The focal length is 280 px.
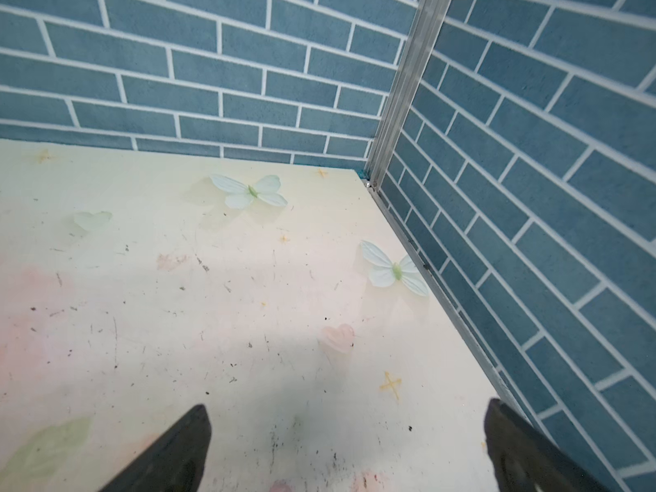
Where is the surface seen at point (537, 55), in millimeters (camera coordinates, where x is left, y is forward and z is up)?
(-233, 304, 197)

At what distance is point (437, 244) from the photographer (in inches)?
18.03

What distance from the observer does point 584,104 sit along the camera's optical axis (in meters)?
0.263

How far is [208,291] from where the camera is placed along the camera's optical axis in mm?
293

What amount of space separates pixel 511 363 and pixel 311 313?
26.6cm

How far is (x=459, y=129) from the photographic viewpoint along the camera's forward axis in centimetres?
40.9

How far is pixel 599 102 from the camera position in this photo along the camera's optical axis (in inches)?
9.94

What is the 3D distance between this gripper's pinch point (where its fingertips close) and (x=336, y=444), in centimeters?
16.0

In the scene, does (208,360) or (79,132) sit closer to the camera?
(208,360)

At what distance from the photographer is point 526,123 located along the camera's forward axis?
0.317m

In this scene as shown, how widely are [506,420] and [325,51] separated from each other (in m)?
0.503

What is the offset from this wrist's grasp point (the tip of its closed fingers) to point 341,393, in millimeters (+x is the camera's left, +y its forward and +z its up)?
(-9, 157, -72)

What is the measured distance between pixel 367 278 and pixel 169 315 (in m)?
0.223

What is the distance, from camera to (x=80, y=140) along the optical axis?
436 mm

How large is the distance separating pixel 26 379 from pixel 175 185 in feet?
0.829

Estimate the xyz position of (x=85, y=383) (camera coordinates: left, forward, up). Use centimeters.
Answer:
(18.0, 21.3, -9.6)

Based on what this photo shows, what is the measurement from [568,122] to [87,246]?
1.662 ft

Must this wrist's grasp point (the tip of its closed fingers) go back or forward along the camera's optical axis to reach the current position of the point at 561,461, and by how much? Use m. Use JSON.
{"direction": "back", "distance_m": 0.030}

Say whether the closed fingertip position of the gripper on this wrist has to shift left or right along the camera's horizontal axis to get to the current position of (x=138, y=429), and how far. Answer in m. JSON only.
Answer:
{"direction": "left", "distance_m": 0.138}

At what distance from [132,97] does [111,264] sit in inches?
10.15

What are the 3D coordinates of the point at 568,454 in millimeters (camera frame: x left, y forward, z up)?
(-263, 278, -213)

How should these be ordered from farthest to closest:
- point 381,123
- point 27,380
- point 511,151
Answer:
point 381,123 > point 511,151 > point 27,380

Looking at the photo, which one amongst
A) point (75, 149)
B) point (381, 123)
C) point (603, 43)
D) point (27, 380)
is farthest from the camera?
point (381, 123)

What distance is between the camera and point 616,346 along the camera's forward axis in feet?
0.793

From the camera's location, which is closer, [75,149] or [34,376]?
[34,376]

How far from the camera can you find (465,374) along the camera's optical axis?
11.50 inches

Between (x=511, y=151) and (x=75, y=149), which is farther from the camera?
(x=75, y=149)
